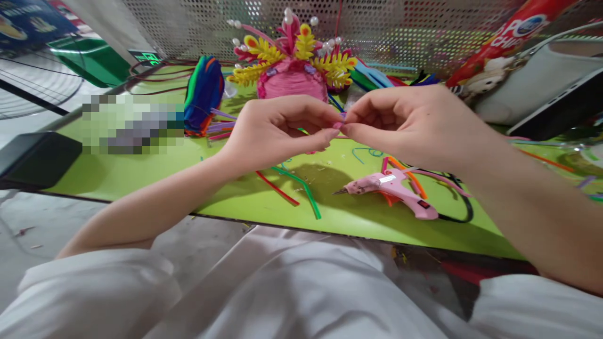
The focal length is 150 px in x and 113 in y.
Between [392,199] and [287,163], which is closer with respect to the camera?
[392,199]

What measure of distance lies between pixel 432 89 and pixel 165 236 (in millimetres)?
1326

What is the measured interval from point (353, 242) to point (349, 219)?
5.92 inches

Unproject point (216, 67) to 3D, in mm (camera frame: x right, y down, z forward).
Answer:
(-214, -333, 361)

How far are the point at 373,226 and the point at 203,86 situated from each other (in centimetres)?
47.4

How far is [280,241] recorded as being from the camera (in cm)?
32.3

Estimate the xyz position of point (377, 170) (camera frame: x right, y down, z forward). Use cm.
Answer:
(13.4, 0.0, 27.1)

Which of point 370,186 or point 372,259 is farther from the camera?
point 372,259

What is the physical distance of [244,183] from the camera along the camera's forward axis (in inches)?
9.76

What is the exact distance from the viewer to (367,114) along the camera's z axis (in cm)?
13.9

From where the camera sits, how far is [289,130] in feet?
0.535

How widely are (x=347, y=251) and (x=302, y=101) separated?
333 mm

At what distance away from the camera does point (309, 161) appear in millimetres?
281

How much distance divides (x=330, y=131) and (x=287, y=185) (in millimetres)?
148

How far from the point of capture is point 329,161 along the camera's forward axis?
279 mm

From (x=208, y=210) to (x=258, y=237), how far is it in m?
0.165

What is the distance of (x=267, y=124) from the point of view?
11.7 cm

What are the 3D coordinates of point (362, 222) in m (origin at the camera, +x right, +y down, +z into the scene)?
(0.084, 0.099, 0.214)

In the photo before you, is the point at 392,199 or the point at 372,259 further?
the point at 372,259

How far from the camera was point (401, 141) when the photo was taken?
109 millimetres

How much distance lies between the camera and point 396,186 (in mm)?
225
